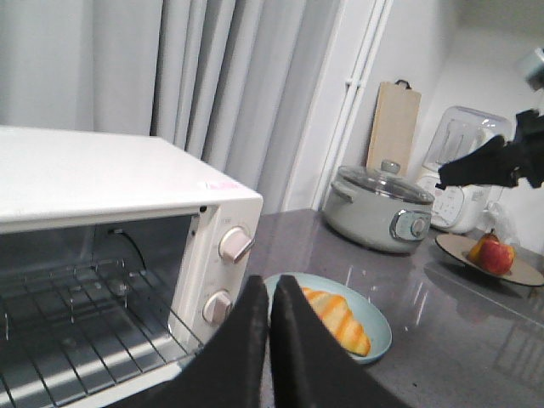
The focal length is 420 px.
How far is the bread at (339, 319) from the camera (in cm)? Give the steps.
Actual size ≈ 10.4 cm
Opposite edges: (319, 291), (365, 354)
Size in pixels = √((365 - 319)² + (354 - 291)²) = 78 px
Distance from the camera = focal length × actual size / size in pixels = 420 × 10.4 / 78 = 56.0 cm
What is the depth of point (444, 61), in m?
1.37
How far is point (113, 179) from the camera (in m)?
0.37
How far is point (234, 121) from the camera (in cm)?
83.8
